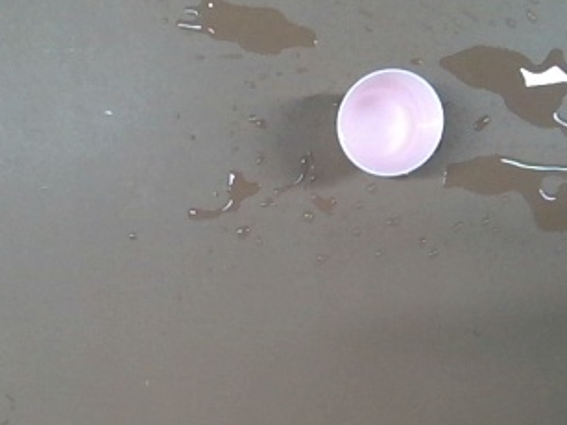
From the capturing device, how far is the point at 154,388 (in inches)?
24.94

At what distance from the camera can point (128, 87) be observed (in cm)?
61.1

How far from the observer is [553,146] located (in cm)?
62.2

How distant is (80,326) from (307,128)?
0.265 metres

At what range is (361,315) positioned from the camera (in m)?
0.631

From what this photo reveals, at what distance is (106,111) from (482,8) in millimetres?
322

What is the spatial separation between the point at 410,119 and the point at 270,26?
13.9cm

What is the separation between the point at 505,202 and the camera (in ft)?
2.050

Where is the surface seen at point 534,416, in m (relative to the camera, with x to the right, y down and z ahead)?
(0.227, 0.185, 0.641)

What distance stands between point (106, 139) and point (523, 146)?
353mm

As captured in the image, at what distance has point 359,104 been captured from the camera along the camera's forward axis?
58.3 cm

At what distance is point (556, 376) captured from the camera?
25.13 inches

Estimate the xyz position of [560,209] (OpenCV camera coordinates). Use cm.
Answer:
(23.6, -0.1, 62.6)

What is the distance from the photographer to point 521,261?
630mm

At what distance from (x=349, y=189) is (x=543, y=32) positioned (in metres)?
0.201

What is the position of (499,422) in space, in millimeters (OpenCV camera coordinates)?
(196, 191, 641)

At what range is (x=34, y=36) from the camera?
0.607 meters

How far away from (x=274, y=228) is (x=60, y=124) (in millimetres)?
203
